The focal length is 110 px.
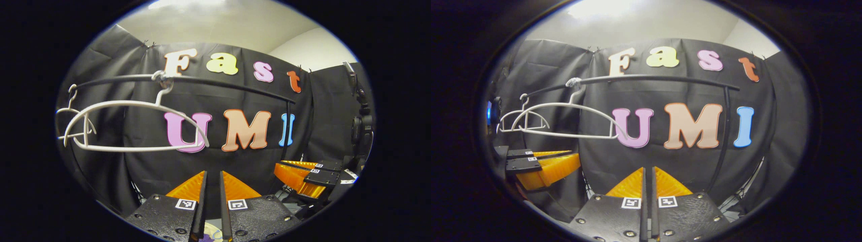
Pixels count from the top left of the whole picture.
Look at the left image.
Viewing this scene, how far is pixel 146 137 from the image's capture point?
2.020 feet

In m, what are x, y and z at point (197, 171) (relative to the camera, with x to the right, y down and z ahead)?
(-0.115, 0.357, 0.617)

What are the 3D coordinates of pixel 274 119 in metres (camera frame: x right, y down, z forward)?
(0.411, -0.024, 0.677)

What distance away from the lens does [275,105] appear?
2.251ft

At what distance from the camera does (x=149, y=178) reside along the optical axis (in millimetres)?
572

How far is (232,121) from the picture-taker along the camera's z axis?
2.056 ft

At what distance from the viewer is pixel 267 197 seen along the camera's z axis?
0.066 m

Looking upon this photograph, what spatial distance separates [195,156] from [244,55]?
0.937 metres

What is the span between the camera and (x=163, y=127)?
630mm

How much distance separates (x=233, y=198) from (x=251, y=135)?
23.40 inches

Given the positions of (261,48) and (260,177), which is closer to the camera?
(260,177)

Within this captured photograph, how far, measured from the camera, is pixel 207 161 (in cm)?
62.7

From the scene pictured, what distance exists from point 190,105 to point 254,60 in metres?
0.668

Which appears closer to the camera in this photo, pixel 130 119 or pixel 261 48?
pixel 130 119

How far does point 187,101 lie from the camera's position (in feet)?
2.125

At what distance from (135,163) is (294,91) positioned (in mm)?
1426
